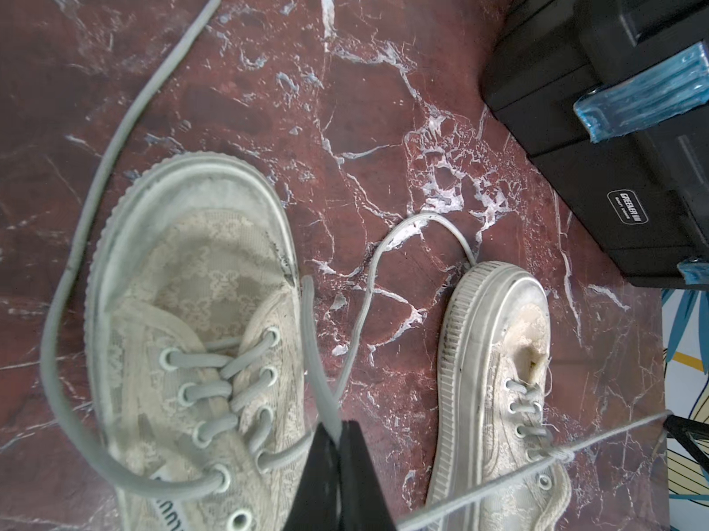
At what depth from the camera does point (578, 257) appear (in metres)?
0.397

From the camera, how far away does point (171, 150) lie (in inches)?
6.35

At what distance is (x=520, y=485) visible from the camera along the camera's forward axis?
0.216 meters

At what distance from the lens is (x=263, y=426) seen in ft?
0.406

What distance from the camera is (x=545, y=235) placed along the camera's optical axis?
35.8 cm

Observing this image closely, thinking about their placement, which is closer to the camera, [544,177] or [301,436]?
[301,436]

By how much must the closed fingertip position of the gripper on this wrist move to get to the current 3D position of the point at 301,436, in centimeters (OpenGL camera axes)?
(-2.0, -2.7, -4.6)

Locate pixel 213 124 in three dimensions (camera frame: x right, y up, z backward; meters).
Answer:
(-0.085, 0.080, -0.174)

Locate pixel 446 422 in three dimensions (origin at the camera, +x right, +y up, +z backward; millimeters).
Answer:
(73, -119, -247)

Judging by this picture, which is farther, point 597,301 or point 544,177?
point 597,301

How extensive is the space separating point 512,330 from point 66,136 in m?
0.309

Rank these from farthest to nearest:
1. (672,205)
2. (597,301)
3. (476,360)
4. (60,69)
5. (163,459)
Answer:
(597,301) > (672,205) > (476,360) > (60,69) > (163,459)

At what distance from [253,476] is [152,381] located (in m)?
0.052

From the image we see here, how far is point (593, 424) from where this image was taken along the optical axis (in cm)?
39.6

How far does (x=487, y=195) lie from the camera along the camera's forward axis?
0.307 meters

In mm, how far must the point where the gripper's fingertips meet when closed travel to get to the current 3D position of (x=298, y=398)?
54

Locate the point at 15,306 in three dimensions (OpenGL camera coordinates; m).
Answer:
(-0.154, -0.017, -0.125)

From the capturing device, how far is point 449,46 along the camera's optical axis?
289mm

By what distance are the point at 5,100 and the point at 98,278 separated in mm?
99

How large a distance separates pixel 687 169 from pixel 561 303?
0.522ft

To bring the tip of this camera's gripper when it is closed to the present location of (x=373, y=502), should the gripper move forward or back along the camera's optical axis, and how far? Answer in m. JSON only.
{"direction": "back", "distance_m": 0.032}

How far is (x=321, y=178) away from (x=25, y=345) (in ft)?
0.584

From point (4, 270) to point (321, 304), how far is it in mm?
159

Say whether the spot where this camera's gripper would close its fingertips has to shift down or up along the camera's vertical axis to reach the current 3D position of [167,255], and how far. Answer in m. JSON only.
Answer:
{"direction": "up", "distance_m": 0.054}

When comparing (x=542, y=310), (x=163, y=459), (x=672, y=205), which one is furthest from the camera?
(x=672, y=205)

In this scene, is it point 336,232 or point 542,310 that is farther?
point 542,310

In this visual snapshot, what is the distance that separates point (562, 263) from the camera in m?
0.376
